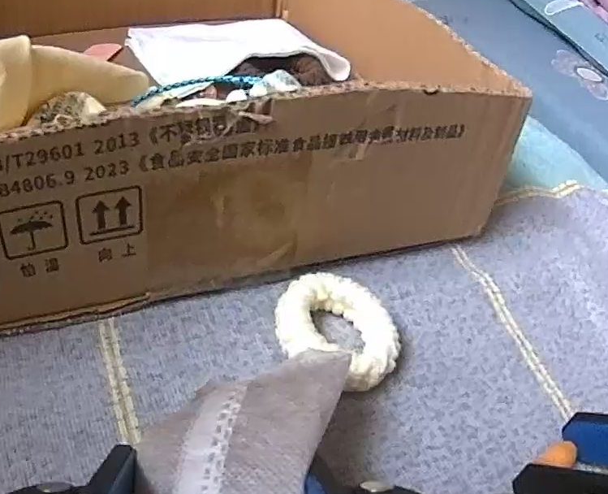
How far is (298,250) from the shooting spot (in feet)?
0.733

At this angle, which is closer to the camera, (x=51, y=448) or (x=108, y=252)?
(x=51, y=448)

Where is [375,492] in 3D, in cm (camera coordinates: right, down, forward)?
(1.4, 4.3, 10.2)

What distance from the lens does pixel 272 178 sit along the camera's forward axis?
19.4 cm

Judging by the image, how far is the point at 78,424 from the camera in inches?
6.64

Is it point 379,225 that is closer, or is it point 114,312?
point 114,312

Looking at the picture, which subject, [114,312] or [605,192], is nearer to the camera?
[114,312]

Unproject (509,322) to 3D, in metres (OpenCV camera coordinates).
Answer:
(0.085, 0.029, 0.236)

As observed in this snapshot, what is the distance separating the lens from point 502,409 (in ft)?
0.665

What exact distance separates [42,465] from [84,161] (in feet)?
0.292

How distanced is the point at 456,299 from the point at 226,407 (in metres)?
0.132

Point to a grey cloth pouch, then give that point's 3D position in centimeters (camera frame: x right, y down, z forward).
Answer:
(246, 487), at (-1.1, 5.0, 11.8)

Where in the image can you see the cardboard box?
(222, 194)

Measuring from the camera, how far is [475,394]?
0.675 ft

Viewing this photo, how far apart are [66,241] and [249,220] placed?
6.1 cm

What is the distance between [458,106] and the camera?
0.207 metres

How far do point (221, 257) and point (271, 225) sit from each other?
2.1 centimetres

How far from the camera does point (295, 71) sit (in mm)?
308

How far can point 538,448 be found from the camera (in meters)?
0.192
